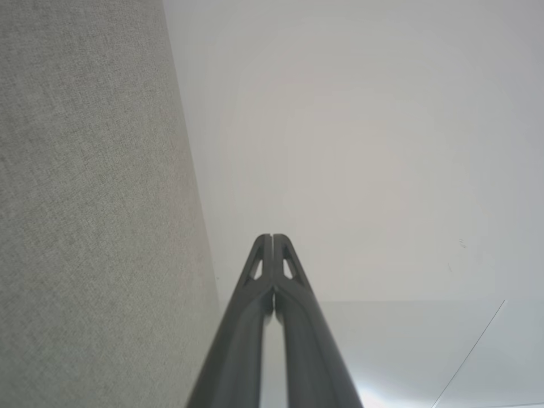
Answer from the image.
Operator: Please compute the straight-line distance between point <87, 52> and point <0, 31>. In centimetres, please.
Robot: 6.2 centimetres
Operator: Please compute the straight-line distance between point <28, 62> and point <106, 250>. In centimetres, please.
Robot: 12.8 centimetres
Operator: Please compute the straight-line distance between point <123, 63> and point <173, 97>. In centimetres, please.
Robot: 11.5 centimetres
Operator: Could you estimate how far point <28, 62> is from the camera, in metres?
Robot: 0.141 metres
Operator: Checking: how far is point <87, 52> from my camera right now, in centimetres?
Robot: 18.4 centimetres
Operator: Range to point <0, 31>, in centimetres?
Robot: 12.5 centimetres
